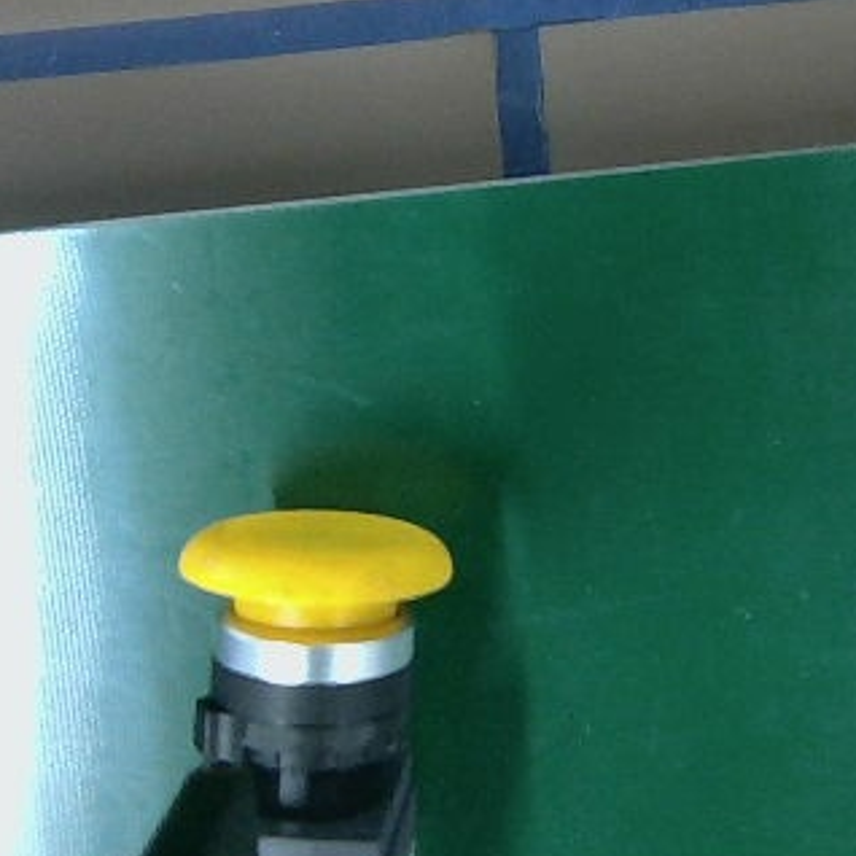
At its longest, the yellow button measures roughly 41 mm.
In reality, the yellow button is 18 mm wide.
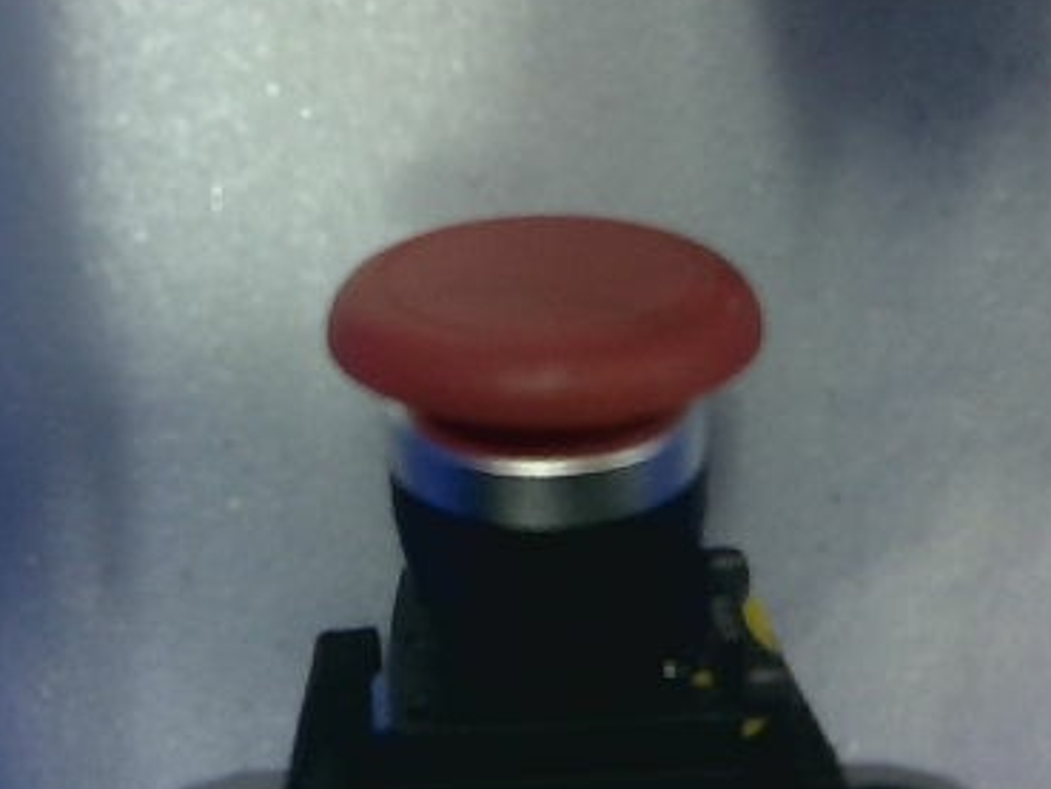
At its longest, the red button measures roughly 40 mm.
